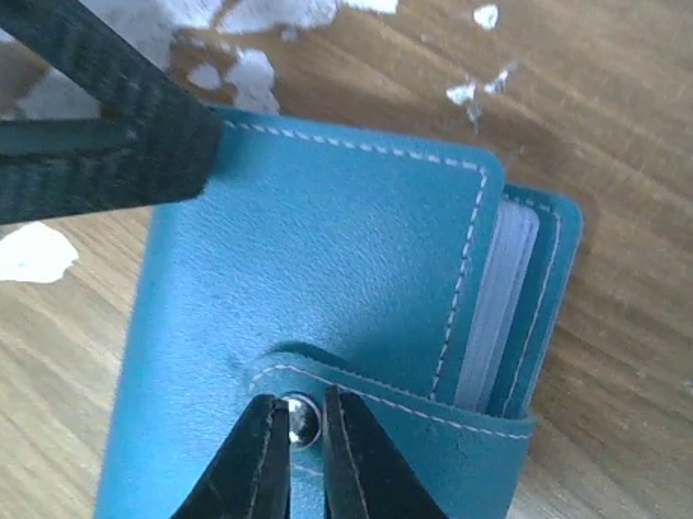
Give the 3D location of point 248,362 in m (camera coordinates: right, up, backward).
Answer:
(-0.018, -0.019, -0.109)

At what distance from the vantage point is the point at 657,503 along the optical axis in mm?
116

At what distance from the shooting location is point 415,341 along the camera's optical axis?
0.103m

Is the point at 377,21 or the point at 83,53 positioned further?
the point at 377,21

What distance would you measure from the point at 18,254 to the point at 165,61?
6.5 centimetres

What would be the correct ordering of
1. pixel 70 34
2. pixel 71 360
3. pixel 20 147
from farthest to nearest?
pixel 71 360, pixel 20 147, pixel 70 34

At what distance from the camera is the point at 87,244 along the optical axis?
0.474 ft

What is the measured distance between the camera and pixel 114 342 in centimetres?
14.4

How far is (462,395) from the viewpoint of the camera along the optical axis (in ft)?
0.353

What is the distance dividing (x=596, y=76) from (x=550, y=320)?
4.7 cm

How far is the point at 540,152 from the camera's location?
117 millimetres

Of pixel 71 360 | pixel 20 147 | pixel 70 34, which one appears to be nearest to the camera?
pixel 70 34

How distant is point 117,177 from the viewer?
3.79 inches

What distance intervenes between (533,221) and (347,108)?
0.046m

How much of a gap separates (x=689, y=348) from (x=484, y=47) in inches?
2.69

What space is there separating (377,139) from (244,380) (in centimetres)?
5.0

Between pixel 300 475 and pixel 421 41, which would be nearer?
pixel 300 475

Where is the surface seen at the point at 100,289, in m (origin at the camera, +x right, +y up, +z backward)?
(-0.061, -0.008, -0.144)

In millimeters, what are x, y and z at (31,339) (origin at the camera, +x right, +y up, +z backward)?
(-83, -21, -151)

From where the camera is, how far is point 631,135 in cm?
11.3

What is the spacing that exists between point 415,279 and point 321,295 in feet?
0.055

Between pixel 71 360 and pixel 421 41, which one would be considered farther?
pixel 71 360

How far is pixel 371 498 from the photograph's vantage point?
0.064m
